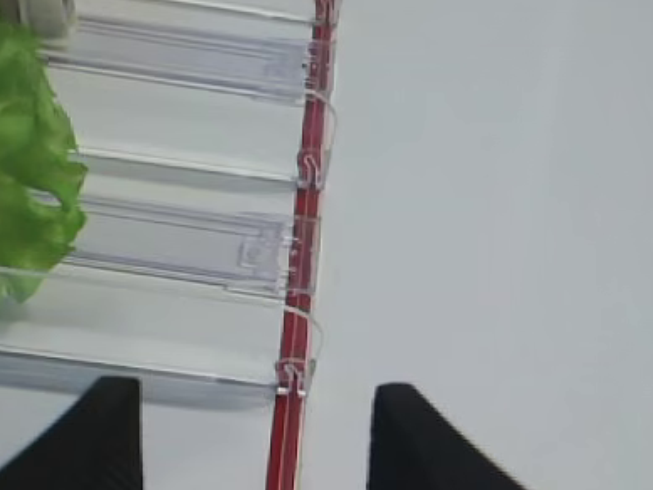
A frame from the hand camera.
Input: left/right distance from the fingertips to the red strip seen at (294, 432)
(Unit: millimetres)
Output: Right 12 millimeters
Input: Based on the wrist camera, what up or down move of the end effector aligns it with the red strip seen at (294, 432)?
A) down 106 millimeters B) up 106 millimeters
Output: A
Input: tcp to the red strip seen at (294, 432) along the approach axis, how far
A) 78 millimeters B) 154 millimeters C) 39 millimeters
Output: B
